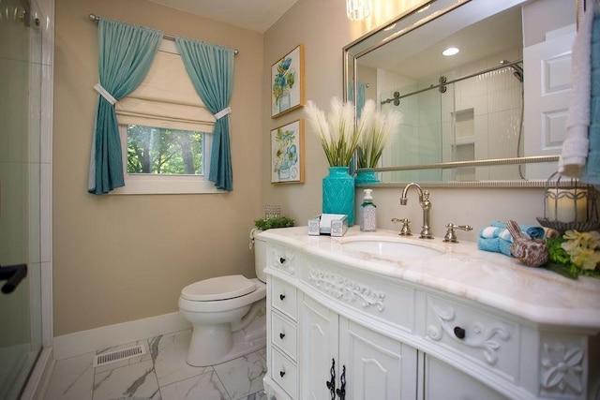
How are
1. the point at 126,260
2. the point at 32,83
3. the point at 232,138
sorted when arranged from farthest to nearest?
the point at 232,138, the point at 126,260, the point at 32,83

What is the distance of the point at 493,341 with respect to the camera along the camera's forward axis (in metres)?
0.55

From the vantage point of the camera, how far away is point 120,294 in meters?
1.96

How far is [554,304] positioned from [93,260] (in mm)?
2291

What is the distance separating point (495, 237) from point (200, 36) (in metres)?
2.36

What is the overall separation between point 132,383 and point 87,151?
1.44 metres

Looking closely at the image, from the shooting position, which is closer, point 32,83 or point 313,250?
point 313,250

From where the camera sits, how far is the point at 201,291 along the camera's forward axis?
5.61ft

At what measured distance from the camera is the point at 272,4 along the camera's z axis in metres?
2.04

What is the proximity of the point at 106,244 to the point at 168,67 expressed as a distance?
4.36 feet

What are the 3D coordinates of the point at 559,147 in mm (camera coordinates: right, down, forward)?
(768, -156, 836)

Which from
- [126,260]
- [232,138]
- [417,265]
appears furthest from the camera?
[232,138]

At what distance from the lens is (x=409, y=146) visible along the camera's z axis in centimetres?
129

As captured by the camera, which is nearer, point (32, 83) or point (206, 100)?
point (32, 83)

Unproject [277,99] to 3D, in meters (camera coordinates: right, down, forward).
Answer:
(-0.18, -0.77, 2.17)

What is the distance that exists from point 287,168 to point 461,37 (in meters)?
1.26

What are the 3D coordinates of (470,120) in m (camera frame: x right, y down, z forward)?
(0.64, -0.30, 1.07)

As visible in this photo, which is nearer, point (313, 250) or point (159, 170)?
point (313, 250)

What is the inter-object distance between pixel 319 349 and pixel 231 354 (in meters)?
1.01

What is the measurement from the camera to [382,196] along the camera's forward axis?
4.55 feet

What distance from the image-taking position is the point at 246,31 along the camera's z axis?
7.81 feet

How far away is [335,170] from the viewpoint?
1399 millimetres

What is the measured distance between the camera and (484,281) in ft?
1.93
